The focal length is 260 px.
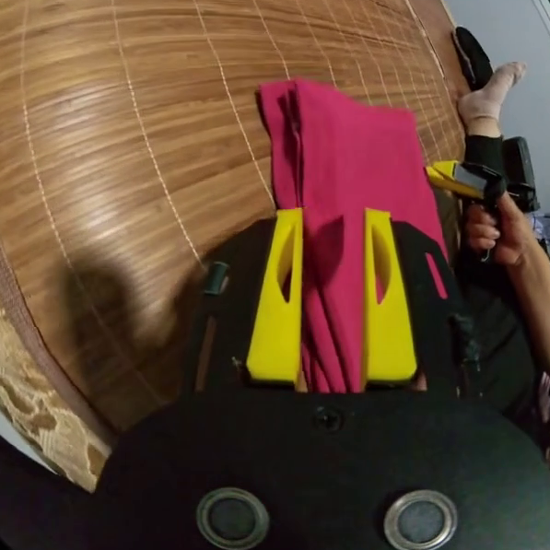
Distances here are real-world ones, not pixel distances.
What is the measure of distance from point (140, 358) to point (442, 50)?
1055 millimetres

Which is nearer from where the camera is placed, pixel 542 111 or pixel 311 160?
pixel 311 160

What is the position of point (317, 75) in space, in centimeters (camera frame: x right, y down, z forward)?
(4.1, -22.9, 23.8)

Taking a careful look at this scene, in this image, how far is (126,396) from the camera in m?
0.157

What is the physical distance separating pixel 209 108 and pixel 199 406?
0.669ft

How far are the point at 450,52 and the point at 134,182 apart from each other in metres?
1.112

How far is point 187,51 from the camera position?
0.159 metres

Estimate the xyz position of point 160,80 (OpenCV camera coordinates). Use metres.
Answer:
(-0.095, -0.139, 0.153)

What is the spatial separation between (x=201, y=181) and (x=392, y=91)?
0.375 metres

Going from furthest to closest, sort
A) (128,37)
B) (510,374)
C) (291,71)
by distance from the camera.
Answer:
(510,374) > (291,71) > (128,37)

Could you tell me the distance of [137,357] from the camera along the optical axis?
6.38 inches

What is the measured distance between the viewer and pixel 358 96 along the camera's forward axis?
281 mm

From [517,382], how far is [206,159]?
61.8 centimetres

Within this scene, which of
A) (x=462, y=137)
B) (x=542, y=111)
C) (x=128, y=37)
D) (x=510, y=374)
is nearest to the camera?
(x=128, y=37)

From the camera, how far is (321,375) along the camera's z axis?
235 millimetres

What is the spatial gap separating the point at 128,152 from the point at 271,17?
22.5cm

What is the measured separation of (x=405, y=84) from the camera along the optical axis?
1.164ft

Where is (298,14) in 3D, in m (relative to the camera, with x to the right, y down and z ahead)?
(0.011, -0.318, 0.214)

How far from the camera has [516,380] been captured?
34.5cm

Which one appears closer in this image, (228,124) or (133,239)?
(133,239)

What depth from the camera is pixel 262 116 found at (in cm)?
20.6

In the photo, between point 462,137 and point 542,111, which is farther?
point 542,111

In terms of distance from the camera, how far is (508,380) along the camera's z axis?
1.144 feet
